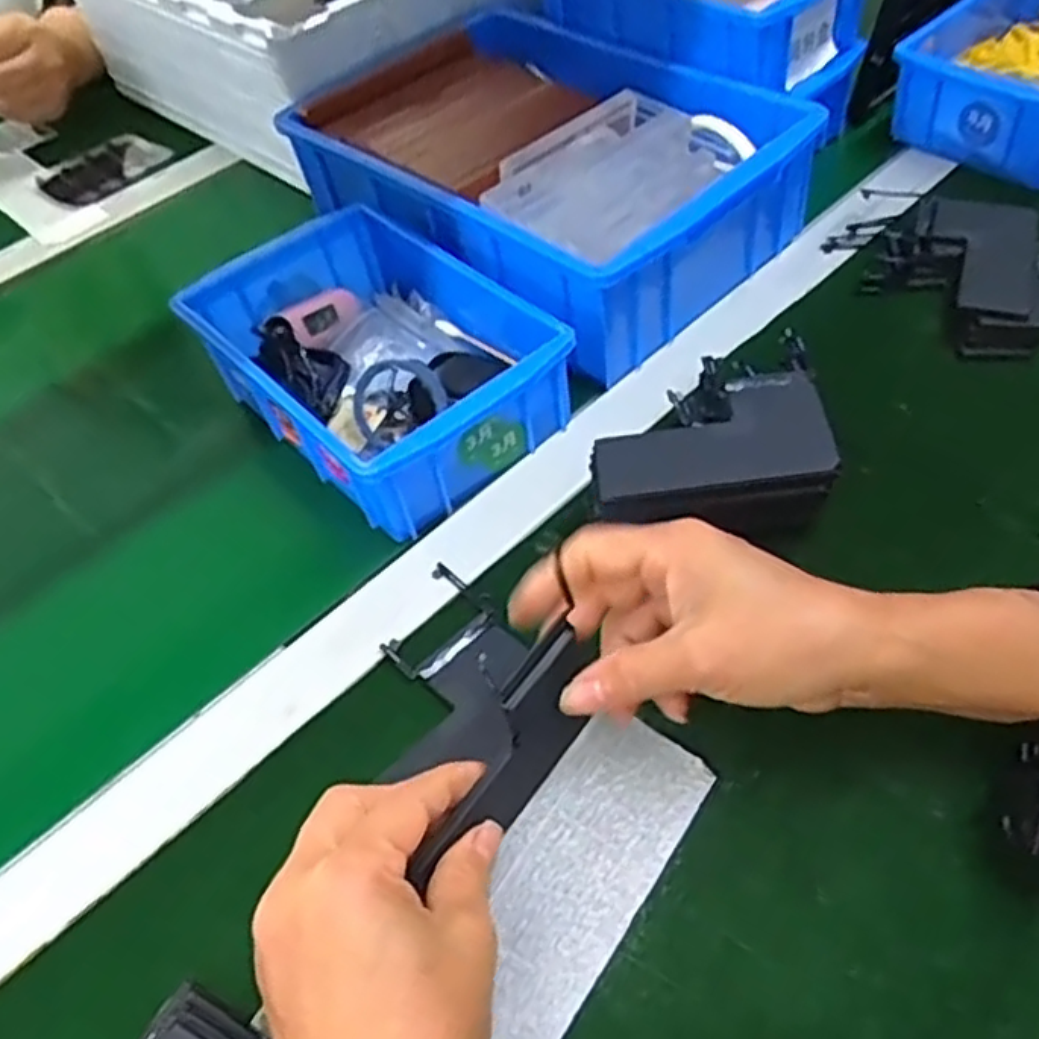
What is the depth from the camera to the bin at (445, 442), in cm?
49.3
